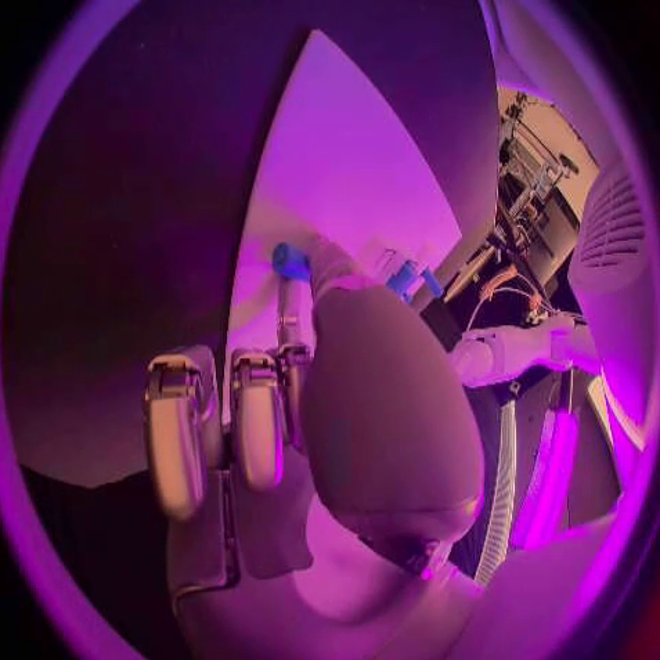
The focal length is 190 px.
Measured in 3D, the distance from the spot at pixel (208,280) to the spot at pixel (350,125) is 9.9 cm.
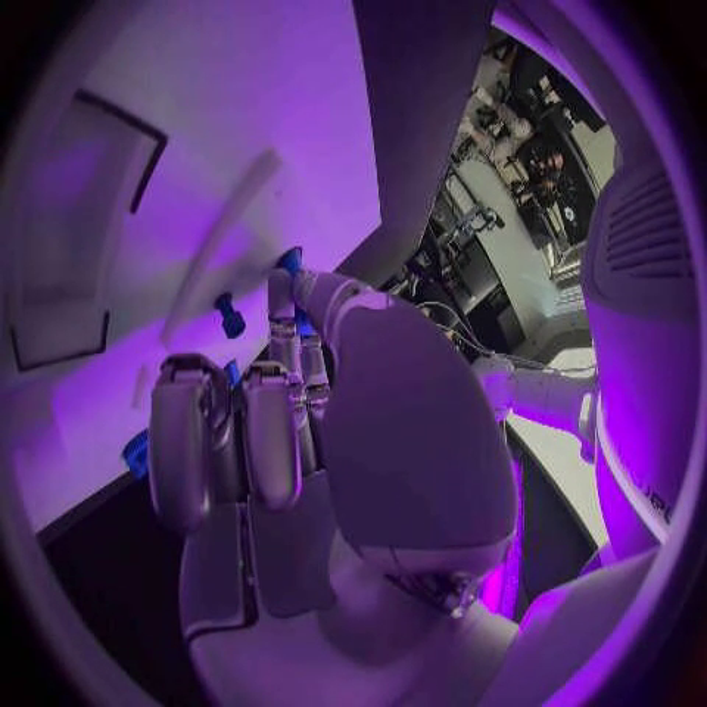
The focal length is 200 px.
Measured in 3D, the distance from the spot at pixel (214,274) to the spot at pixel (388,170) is 14.2 cm.
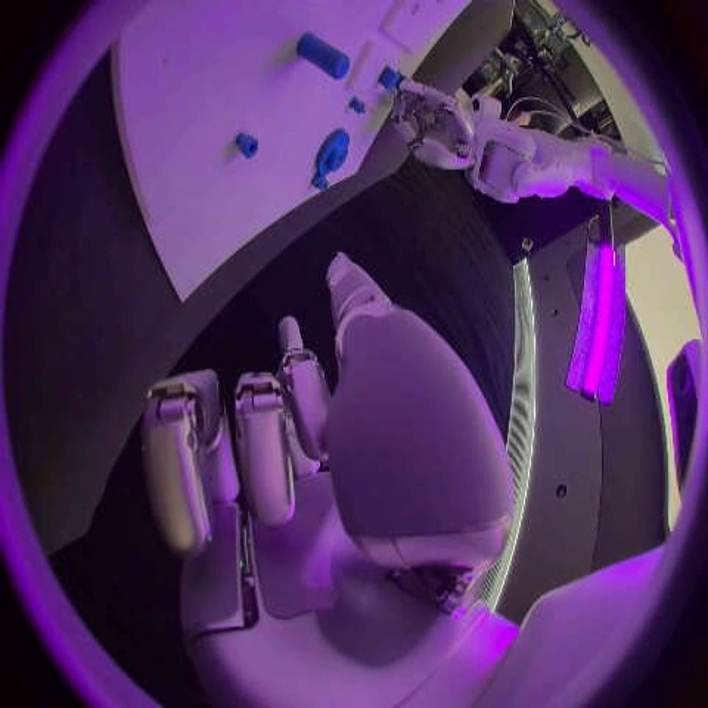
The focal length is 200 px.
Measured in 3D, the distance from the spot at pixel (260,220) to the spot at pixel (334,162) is 12.0 cm.
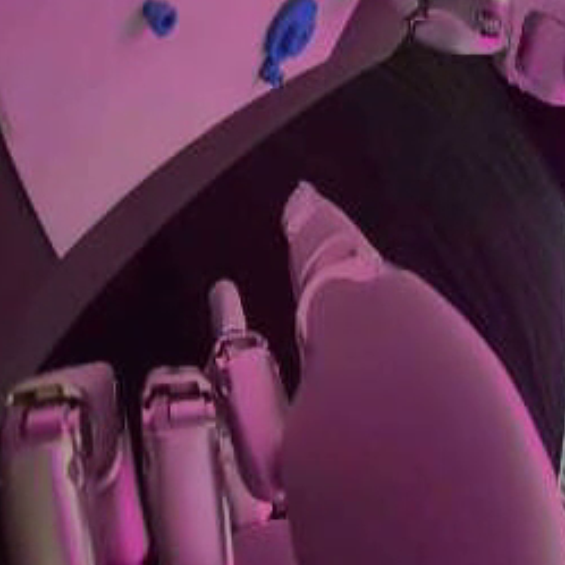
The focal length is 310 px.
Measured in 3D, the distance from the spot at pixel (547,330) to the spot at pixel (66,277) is 215.3 cm.
